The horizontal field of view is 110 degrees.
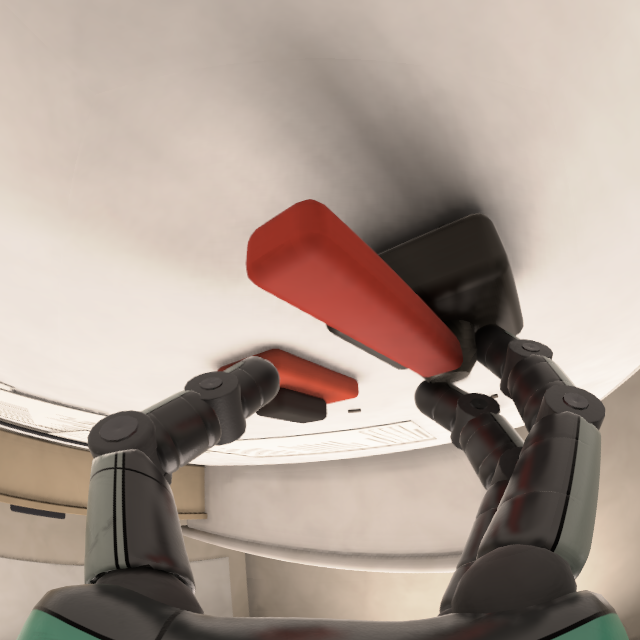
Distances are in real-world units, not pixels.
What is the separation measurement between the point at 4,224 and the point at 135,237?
0.061m

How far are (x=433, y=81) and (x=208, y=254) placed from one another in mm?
96

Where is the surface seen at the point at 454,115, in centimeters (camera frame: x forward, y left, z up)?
(7.2, -3.6, 5.4)

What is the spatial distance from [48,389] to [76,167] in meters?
0.360

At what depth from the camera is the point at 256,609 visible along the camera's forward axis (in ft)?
8.847

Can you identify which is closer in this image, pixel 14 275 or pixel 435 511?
pixel 14 275

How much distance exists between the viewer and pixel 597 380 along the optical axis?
1.437 feet

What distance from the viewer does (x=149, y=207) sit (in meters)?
0.095

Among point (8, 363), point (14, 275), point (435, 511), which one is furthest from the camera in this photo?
point (435, 511)

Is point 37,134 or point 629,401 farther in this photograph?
point 629,401

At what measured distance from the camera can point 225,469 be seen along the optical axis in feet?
6.432

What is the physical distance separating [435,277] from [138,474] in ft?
0.322

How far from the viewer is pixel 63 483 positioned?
1.273m

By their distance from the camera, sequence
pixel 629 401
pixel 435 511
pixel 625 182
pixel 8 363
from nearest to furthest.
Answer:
pixel 625 182 < pixel 8 363 < pixel 435 511 < pixel 629 401

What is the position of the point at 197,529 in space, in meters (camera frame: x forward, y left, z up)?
(1.940, 0.874, -1.494)

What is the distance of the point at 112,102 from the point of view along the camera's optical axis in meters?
0.060

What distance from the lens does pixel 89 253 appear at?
4.35 inches

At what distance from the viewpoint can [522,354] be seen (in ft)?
0.296

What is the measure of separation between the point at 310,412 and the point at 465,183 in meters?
0.185

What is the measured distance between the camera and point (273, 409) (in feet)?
0.702

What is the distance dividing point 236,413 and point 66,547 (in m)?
3.023

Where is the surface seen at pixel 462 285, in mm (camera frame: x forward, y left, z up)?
(96, -44, 11)
